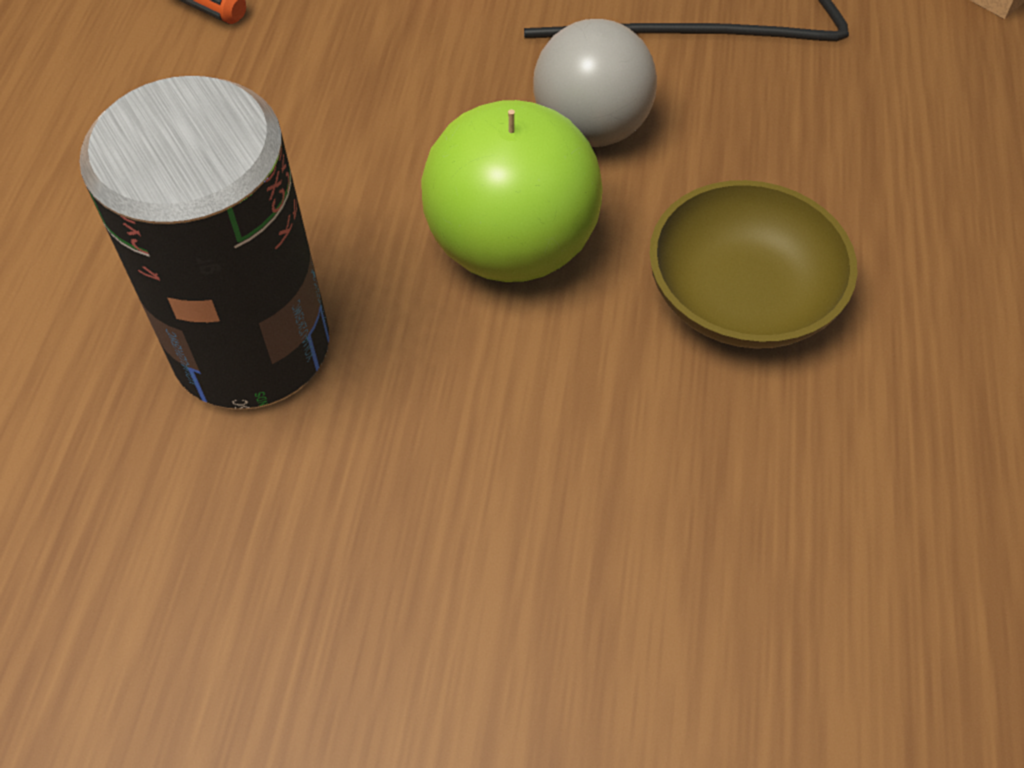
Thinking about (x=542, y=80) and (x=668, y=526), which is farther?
(x=542, y=80)

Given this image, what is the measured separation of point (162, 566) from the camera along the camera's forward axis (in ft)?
1.368

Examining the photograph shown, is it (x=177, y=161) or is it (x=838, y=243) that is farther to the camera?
(x=838, y=243)

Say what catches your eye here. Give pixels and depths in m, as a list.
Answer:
- can (211, 236): 0.363 m

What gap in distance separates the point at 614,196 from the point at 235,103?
19.8cm

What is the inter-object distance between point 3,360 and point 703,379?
0.956 ft

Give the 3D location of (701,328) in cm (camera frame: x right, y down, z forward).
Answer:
(7.6, -2.2, 44.9)

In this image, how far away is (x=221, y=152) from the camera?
364 mm

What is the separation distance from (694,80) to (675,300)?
0.518 feet

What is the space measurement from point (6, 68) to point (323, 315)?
9.72 inches

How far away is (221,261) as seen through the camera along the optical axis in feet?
1.226

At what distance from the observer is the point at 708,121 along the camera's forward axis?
541 millimetres

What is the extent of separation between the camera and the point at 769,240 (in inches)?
19.43

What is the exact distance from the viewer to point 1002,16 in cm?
57.9

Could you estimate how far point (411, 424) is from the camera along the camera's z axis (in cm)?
45.0

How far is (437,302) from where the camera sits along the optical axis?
483 millimetres

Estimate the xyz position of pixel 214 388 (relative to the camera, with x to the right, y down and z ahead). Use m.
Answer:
(-0.116, 0.002, 0.437)
